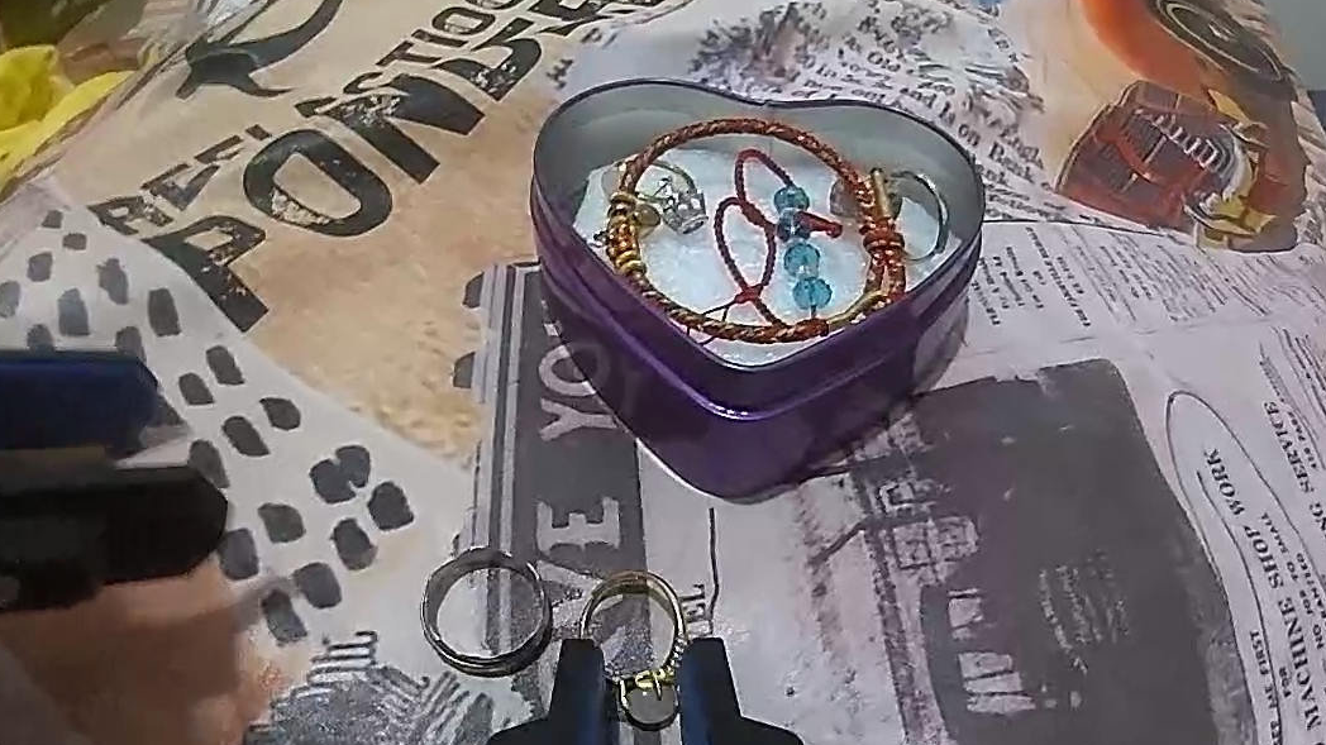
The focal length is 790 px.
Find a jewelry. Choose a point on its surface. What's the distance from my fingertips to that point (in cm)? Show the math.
Where the fingertips would meet: at (633, 689), depth: about 12.9 cm
Jewelry: at (473, 559), depth: about 13.6 cm
Ahead = object depth - fingertip depth = 13.6 - 12.9 = 0.7 cm
Right of the fingertips: about -2.8 cm
Down from the fingertips: about -2.1 cm
Total distance = sqrt(ahead^2 + right^2 + down^2) = sqrt(0.7^2 + (-2.8)^2 + (-2.1)^2) = 3.6 cm
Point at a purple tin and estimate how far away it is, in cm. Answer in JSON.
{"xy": [740, 429], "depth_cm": 13.3}
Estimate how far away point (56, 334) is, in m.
0.139
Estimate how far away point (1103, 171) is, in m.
0.222
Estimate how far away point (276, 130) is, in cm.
20.0
